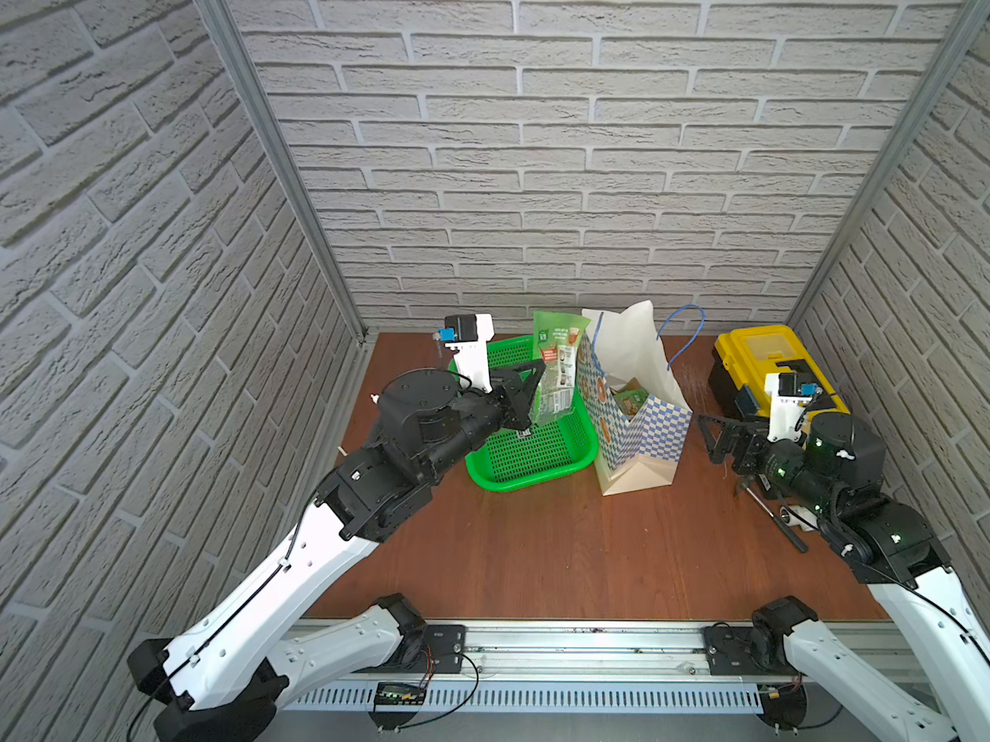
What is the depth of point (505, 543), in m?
0.87
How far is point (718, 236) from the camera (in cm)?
104.2
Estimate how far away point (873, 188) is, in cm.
91.5
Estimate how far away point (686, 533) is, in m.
0.89
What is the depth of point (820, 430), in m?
0.49
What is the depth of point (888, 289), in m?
0.90
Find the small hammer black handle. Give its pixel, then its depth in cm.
(745, 481), 94.5 cm
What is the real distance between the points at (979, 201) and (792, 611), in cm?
70.0
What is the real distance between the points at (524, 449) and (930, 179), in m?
0.92
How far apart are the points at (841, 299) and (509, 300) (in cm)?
80.1
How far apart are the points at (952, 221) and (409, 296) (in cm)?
113.0
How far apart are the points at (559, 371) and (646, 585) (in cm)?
46.6
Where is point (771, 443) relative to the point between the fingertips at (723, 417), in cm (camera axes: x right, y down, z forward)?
2.4, 2.4, -10.2
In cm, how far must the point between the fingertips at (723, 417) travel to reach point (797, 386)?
14.1
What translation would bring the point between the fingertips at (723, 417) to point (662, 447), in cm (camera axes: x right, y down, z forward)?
-5.3, 7.2, 16.1
